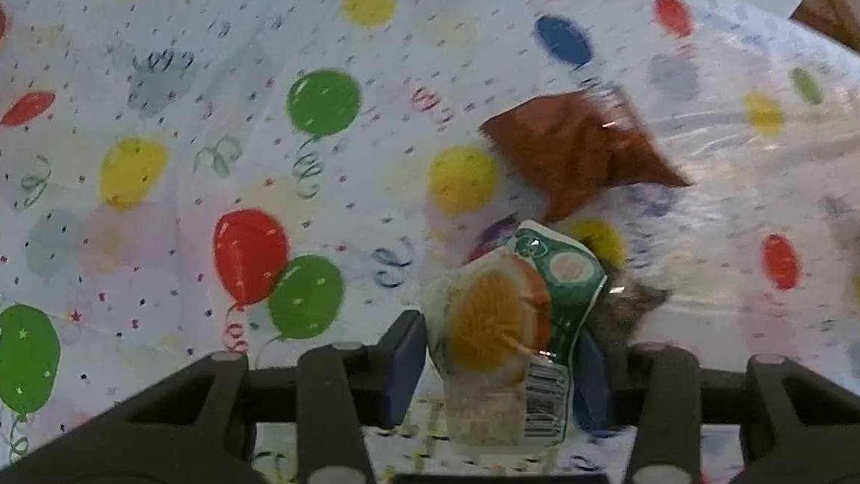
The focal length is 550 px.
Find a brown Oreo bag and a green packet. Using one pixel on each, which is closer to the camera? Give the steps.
Brown Oreo bag: pixel (581, 141), depth ≈ 27.6 cm
Green packet: pixel (507, 319), depth ≈ 12.7 cm
Depths: 12.7 < 27.6
Closer to the camera: green packet
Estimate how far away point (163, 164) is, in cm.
25.0
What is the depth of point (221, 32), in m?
0.31
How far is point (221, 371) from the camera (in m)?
0.09
